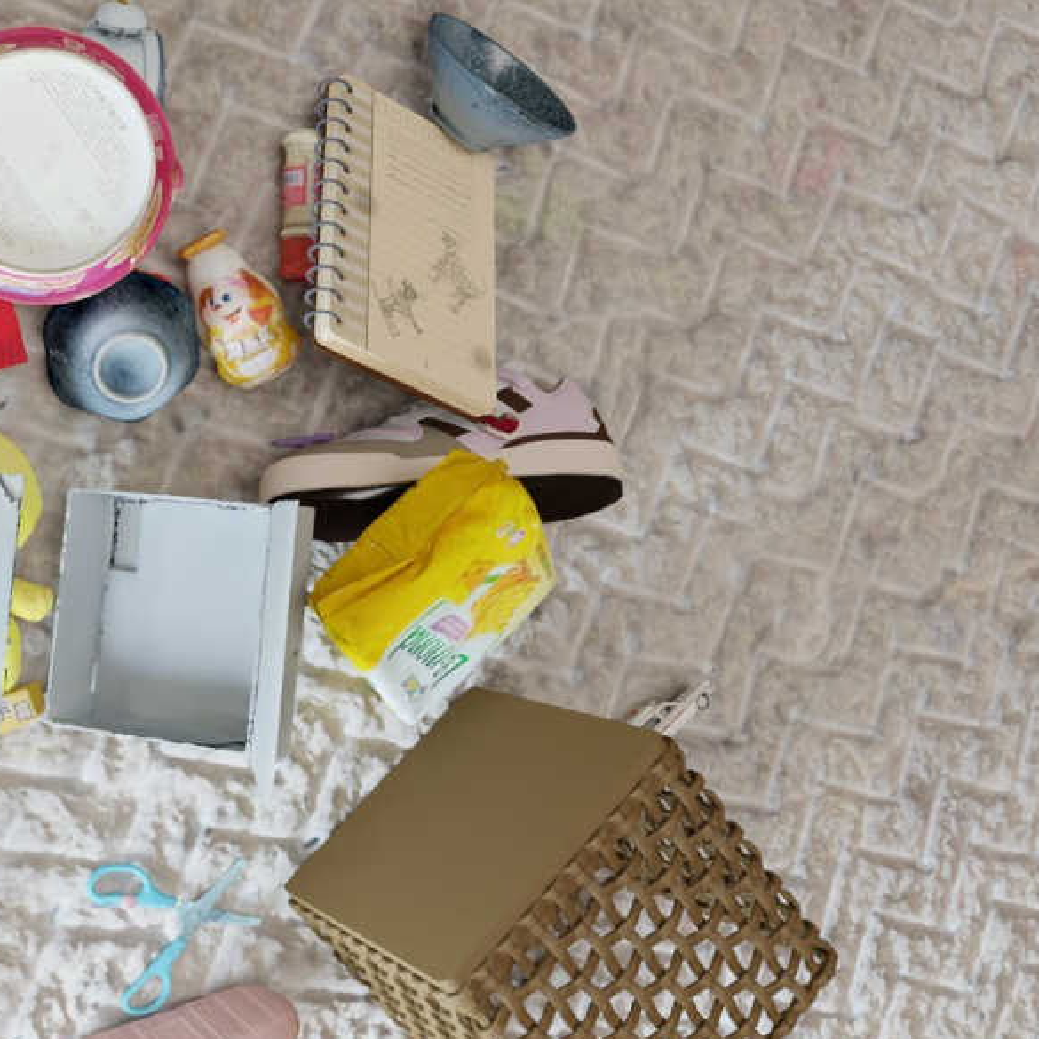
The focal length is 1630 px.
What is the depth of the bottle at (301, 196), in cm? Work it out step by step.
Opposite edges: (302, 128), (298, 283)
True span across the line of sight ~ 11.1 cm
Span in pixels = sqrt((302 - 298)**2 + (283 - 128)**2) = 155 px
Distance = focal length * true span / span in pixels = 1630 * 11.1 / 155 = 116.7 cm
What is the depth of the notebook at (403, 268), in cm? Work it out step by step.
Opposite edges: (333, 77), (490, 414)
True span across the line of sight ~ 26.3 cm
Span in pixels = sqrt((490 - 333)**2 + (414 - 77)**2) = 372 px
Distance = focal length * true span / span in pixels = 1630 * 26.3 / 372 = 115.2 cm
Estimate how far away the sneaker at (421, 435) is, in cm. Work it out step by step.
Opposite edges: (259, 479), (617, 446)
True span across the line of sight ~ 26.4 cm
Span in pixels = sqrt((617 - 259)**2 + (479 - 446)**2) = 360 px
Distance = focal length * true span / span in pixels = 1630 * 26.4 / 360 = 119.5 cm
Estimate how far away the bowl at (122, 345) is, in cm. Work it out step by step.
Opposite edges: (43, 345), (200, 345)
True span across the line of sight ~ 10.5 cm
Span in pixels = 200 - 43 = 157 px
Distance = focal length * true span / span in pixels = 1630 * 10.5 / 157 = 109.0 cm
